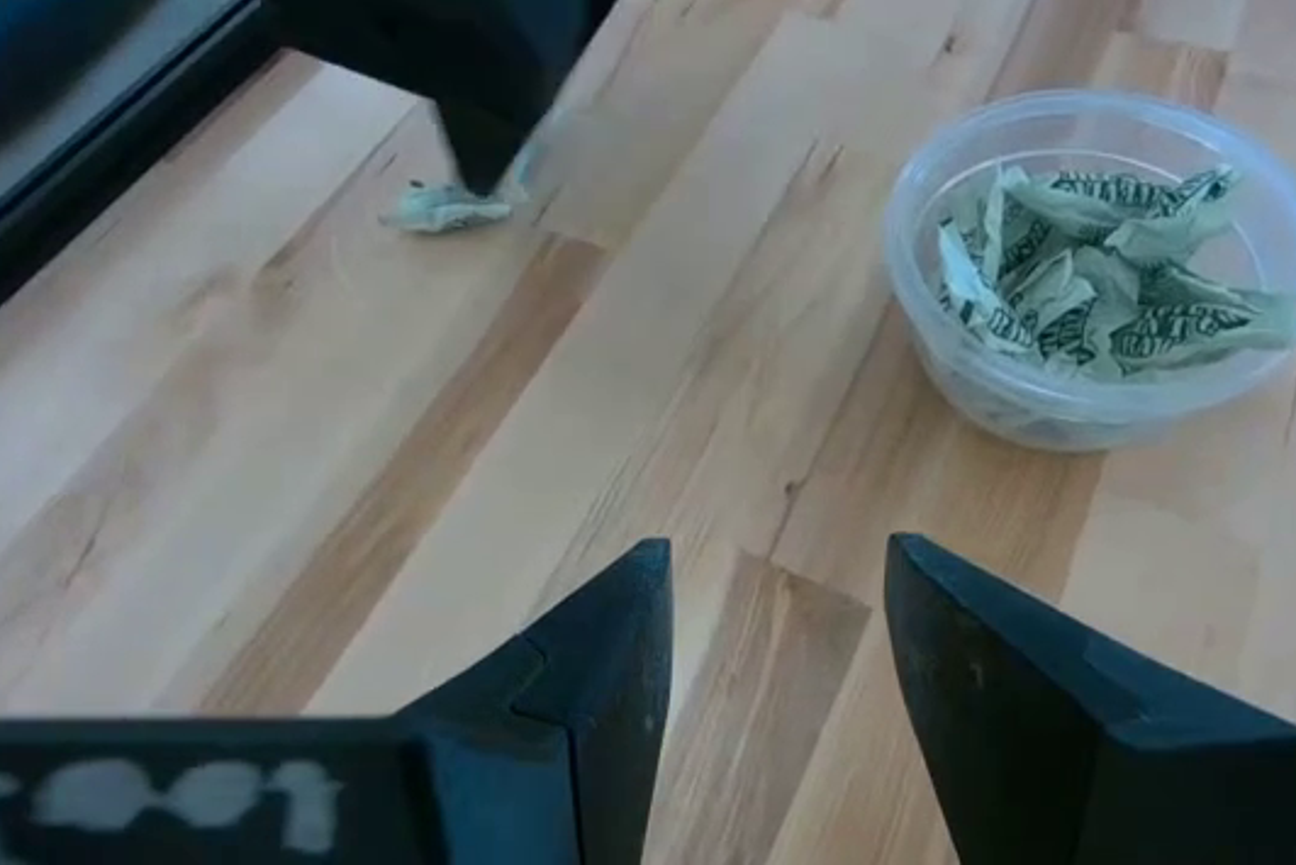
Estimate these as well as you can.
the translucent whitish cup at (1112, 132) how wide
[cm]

10.7

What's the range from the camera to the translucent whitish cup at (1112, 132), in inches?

8.9

